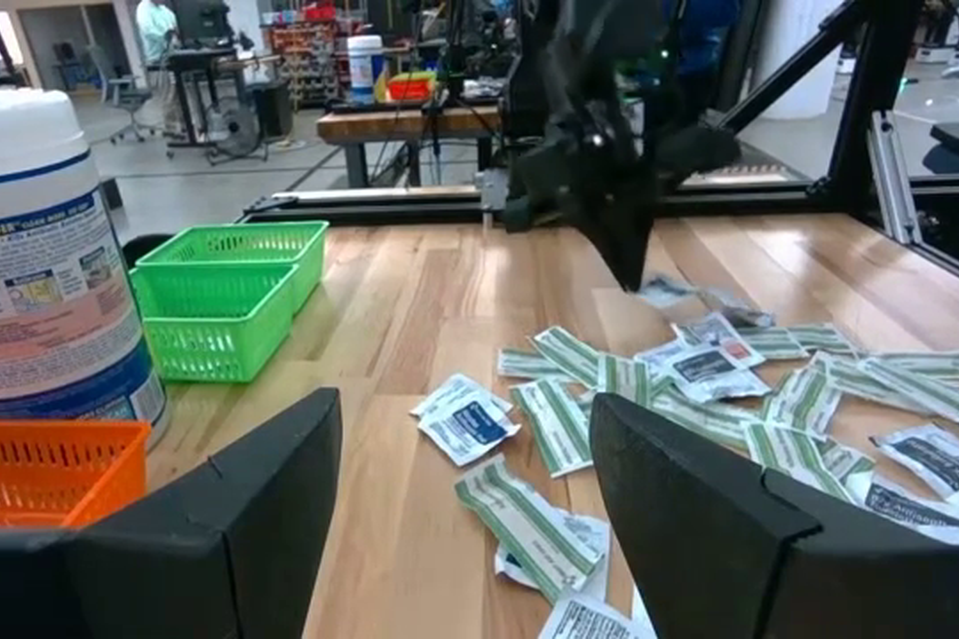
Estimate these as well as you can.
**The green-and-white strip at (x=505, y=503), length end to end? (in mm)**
Looks like 86 mm.

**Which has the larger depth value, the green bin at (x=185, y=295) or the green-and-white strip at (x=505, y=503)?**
I think the green bin.

